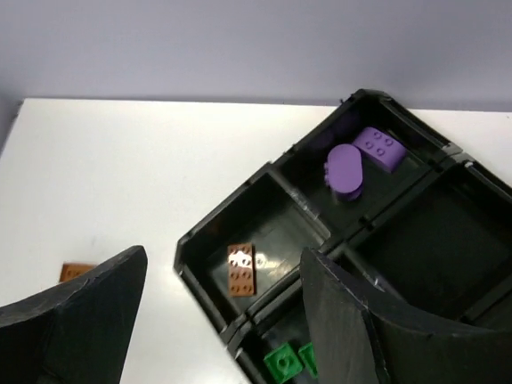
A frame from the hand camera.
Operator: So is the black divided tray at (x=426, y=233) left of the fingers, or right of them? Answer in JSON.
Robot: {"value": "right"}
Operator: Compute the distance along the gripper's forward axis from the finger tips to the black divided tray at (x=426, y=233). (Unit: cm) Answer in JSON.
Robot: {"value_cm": 15.6}
